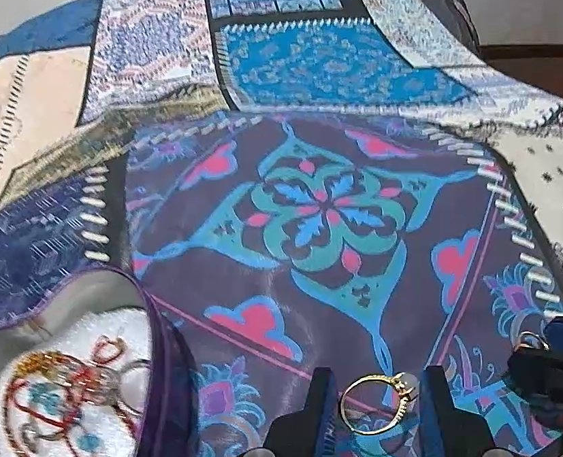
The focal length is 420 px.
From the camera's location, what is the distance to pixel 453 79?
0.446m

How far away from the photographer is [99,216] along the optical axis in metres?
0.196

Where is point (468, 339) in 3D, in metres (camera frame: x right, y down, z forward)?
(0.077, 0.046, 0.157)

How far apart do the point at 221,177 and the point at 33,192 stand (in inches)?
4.87

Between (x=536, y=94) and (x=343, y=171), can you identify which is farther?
(x=536, y=94)

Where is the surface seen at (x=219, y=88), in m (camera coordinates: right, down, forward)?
(-0.063, -0.133, 0.381)

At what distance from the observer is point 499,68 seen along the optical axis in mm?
1572

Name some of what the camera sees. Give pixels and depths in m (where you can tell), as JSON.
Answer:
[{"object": "gold ring", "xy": [377, 403]}, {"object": "patchwork spread", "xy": [325, 217], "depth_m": 0.184}, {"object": "purple heart-shaped box", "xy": [60, 394], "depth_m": 0.128}]

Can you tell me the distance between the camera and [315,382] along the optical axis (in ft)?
0.358

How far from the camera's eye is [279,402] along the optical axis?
0.478ft

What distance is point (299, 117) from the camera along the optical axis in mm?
253

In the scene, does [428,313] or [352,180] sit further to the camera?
[352,180]

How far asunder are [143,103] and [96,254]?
0.270 metres

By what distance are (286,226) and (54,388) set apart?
11.7cm

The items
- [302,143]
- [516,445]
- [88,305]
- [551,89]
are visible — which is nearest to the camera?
[516,445]

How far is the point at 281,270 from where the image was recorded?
0.170 m

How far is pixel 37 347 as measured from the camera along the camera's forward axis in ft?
0.468

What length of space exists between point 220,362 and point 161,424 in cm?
4.3
